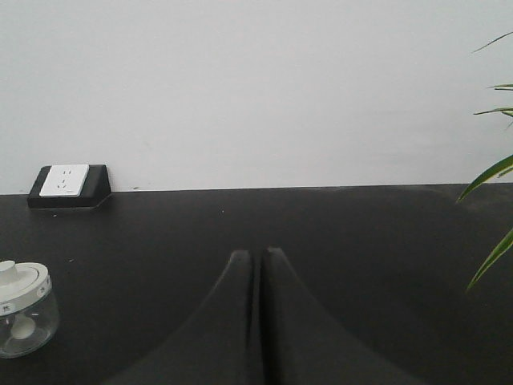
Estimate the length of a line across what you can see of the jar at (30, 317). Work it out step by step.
Physical span ≈ 9.9 cm
Endpoints: (30, 262), (30, 353)
Span in pixels = 353 - 262 = 91 px
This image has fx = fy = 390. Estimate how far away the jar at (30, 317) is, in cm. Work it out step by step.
Distance from the camera = focal length · physical span / span in pixels = 390 · 9.9 / 91 = 42.4 cm
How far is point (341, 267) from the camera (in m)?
0.580
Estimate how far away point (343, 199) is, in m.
0.822
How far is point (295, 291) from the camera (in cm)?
9.2
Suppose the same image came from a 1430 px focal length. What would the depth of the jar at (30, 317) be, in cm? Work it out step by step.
Distance from the camera = focal length · physical span / span in pixels = 1430 · 9.9 / 91 = 155.6 cm
